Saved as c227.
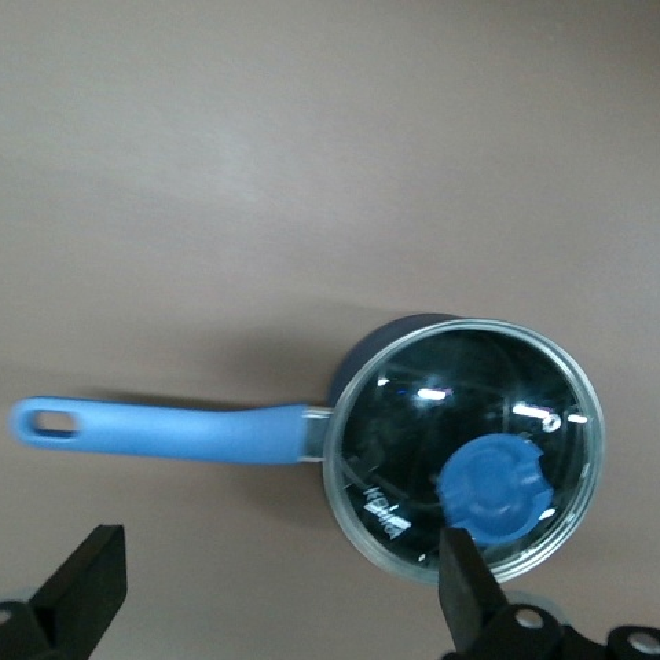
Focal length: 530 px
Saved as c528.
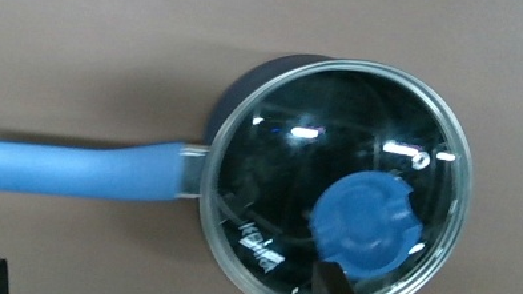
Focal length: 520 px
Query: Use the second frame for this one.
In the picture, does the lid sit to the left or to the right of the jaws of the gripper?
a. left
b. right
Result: b.
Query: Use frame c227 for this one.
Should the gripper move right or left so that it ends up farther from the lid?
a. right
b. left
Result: b.
